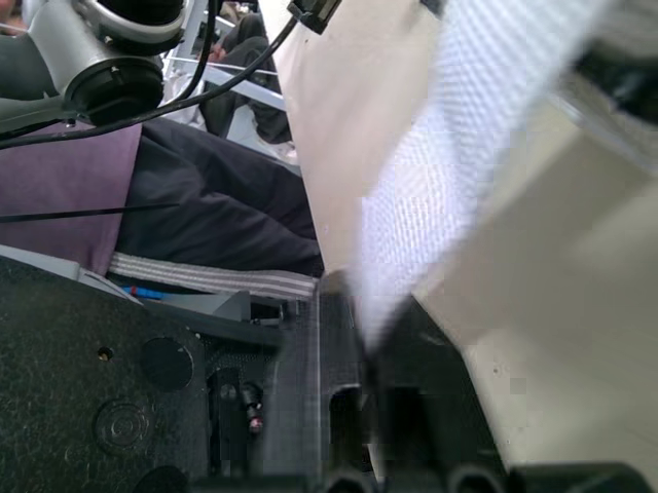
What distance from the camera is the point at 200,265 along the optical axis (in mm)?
650

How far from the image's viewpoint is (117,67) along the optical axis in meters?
0.231

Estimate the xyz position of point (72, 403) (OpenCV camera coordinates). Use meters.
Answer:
(-0.113, 0.067, 0.171)

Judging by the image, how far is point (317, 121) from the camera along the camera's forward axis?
236 millimetres

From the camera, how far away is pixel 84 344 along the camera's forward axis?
0.185m

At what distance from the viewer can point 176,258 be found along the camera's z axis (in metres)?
0.626

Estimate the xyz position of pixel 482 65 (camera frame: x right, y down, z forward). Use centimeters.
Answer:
(3.4, -4.1, 8.9)

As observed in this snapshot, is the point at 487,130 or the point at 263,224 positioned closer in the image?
the point at 487,130

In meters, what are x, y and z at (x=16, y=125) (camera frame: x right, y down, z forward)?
(-0.194, -0.075, 0.242)

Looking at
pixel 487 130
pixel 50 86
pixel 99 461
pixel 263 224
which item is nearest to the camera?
pixel 487 130

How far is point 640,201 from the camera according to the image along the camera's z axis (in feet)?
0.290

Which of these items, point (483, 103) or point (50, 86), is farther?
point (50, 86)

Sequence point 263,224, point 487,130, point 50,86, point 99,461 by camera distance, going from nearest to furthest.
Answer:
1. point 487,130
2. point 99,461
3. point 50,86
4. point 263,224

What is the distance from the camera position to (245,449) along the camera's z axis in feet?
0.762

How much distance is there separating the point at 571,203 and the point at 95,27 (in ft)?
0.830

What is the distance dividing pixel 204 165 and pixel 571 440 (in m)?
0.704

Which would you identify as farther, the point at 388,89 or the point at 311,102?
the point at 311,102

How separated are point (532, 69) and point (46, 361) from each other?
0.205 m

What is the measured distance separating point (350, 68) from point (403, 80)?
5.1 centimetres

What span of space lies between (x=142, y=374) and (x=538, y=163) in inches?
7.77

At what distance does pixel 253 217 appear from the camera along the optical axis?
0.711 metres

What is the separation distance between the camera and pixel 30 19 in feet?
0.753

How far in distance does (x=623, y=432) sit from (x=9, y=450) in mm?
200
